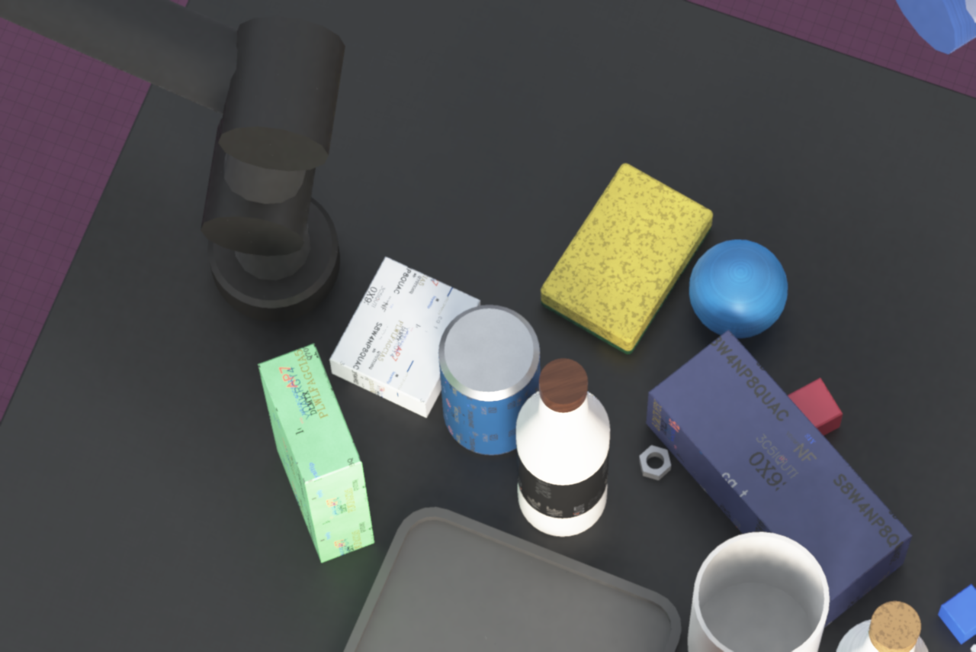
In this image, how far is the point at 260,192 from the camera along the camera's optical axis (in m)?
2.360

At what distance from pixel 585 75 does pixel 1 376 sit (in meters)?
0.960

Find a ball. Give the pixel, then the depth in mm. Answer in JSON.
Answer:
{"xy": [738, 288], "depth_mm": 2471}

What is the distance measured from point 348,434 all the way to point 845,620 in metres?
0.375

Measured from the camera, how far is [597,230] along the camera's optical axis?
252.7 centimetres

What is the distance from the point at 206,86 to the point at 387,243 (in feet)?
1.041

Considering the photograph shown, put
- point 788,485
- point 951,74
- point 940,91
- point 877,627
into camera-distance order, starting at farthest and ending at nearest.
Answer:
point 951,74 → point 940,91 → point 788,485 → point 877,627

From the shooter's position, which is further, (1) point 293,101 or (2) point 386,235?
(2) point 386,235

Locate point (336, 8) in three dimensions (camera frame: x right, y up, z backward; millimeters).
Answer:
(-107, 225, -2617)

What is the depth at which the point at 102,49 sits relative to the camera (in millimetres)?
2308

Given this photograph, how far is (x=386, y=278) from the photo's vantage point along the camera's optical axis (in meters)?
2.514

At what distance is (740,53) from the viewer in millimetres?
2600

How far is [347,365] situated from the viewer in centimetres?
249.3

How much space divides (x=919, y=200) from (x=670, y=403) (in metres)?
0.255

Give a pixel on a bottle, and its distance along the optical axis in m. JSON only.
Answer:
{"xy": [563, 452], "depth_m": 2.334}

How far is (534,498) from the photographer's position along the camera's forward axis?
2.421 metres

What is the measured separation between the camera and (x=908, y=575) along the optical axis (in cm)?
246.8

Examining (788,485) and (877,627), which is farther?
(788,485)

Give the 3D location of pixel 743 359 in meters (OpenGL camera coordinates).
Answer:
(0.169, -0.022, -2.451)
